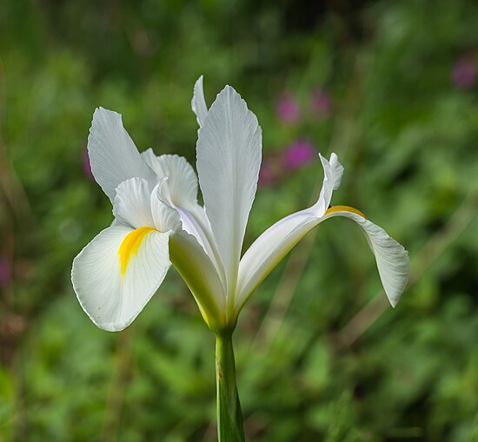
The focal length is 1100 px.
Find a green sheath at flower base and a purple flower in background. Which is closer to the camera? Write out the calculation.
Green sheath at flower base: at (227, 392), depth ~ 29.6 cm
Purple flower in background: at (298, 155), depth ~ 68.6 cm
Compare the depths: 29.6 < 68.6
Closer: green sheath at flower base
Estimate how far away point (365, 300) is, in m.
0.597
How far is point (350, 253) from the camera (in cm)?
62.3
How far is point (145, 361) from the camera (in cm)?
53.5
